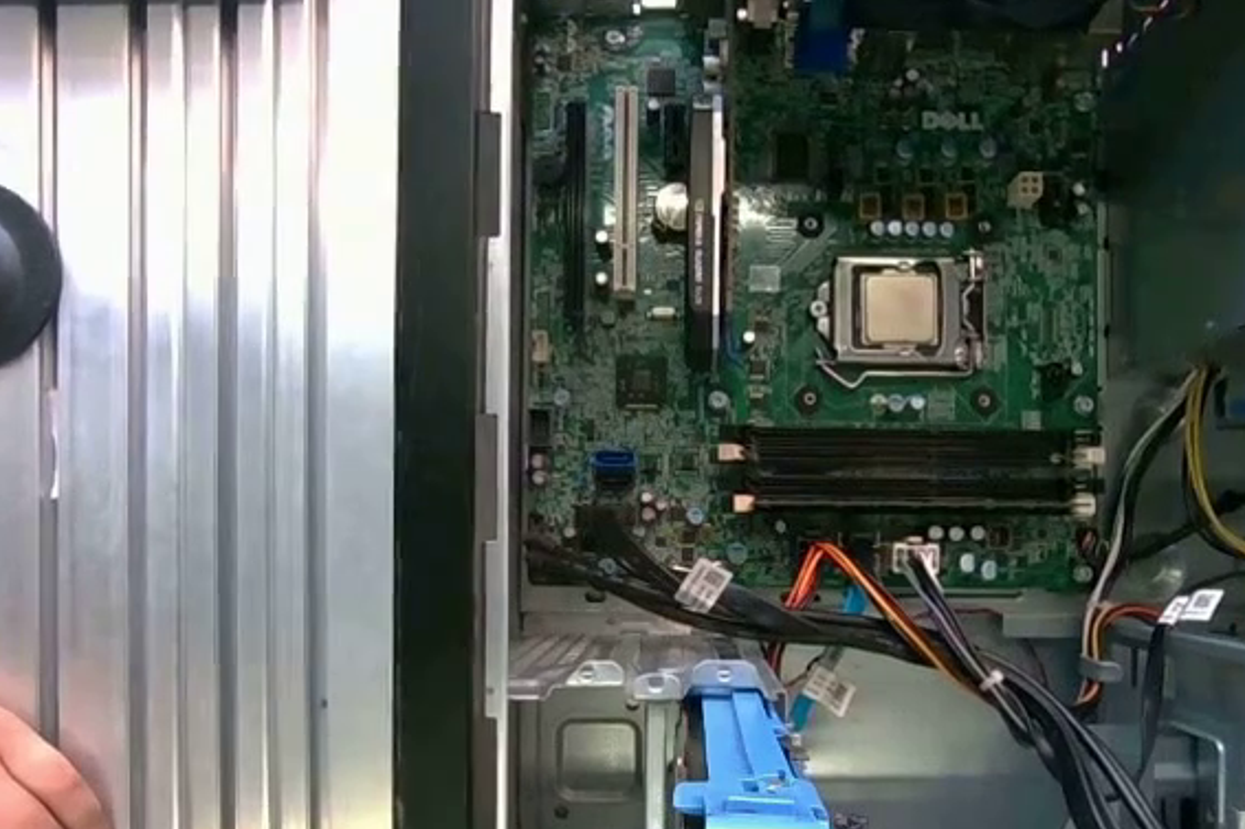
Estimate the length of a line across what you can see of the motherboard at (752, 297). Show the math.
Real size ≈ 24.6 cm
Endpoints: (529, 296), (1099, 300)
Apparent size = sqrt((1099 - 529)^2 + (300 - 296)^2) = 570 px
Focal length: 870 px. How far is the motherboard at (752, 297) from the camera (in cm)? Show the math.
Distance = focal length * real size / apparent size = 870 * 24.6 / 570 = 37.5 cm
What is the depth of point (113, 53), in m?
0.385
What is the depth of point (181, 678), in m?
0.383
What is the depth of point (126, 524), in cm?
38.3
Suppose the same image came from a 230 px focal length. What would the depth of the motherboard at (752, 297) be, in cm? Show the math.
Distance = focal length * real size / apparent size = 230 * 24.6 / 570 = 9.9 cm
